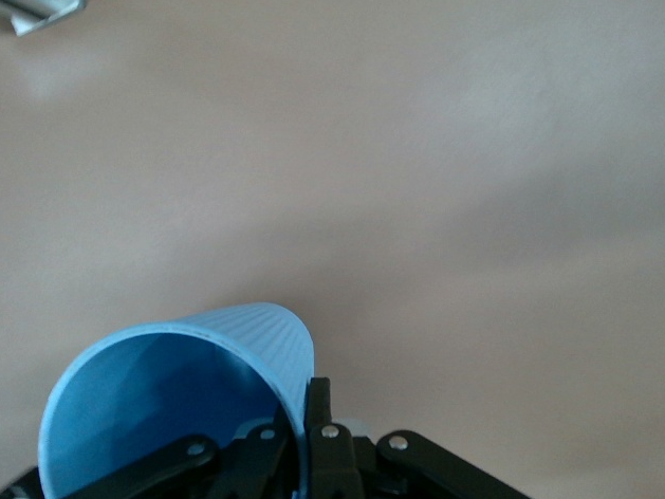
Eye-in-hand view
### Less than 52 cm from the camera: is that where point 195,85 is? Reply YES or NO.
YES.

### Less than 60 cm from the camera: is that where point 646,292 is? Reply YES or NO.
YES.

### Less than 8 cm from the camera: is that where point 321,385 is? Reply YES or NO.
NO.

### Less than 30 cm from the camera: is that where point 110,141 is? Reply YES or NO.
NO.

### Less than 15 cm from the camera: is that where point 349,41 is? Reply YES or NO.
NO.

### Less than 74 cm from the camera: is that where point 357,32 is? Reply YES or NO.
YES.

